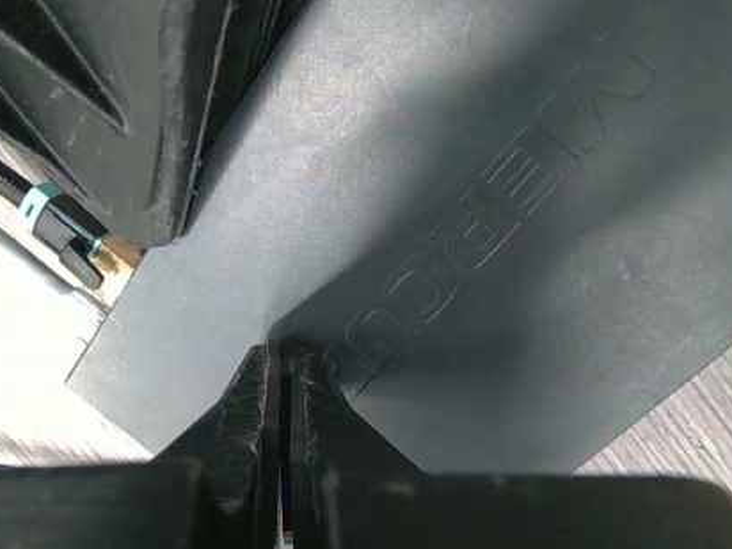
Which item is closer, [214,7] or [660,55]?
[214,7]

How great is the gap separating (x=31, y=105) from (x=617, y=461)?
0.491 ft

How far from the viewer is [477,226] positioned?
132 mm

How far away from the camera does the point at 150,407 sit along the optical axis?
0.530 ft

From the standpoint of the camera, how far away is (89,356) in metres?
0.160

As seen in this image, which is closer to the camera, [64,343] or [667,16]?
[667,16]

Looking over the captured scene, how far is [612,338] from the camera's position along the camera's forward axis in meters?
0.134

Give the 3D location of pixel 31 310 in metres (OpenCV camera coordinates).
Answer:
(-0.095, 0.010, 0.190)

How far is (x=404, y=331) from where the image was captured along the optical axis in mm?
142

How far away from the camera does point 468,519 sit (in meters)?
0.034

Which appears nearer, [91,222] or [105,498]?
[105,498]

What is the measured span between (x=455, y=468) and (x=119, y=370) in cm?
8.0

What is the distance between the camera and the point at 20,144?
0.389 feet

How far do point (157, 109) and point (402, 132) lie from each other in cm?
4.5

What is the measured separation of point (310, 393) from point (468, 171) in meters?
0.050

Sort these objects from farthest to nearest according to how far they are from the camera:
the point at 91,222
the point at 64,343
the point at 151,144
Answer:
the point at 64,343 → the point at 91,222 → the point at 151,144

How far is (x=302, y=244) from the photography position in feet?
0.458

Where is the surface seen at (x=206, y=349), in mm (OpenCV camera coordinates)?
(-36, 17, 153)

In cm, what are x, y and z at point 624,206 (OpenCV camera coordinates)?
(4.5, -1.2, 12.5)

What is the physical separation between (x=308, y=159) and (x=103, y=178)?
1.51 inches

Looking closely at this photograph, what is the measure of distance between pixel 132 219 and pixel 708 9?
10.5 cm

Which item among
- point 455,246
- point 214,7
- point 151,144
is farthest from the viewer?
point 455,246

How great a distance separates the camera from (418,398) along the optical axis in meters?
0.146
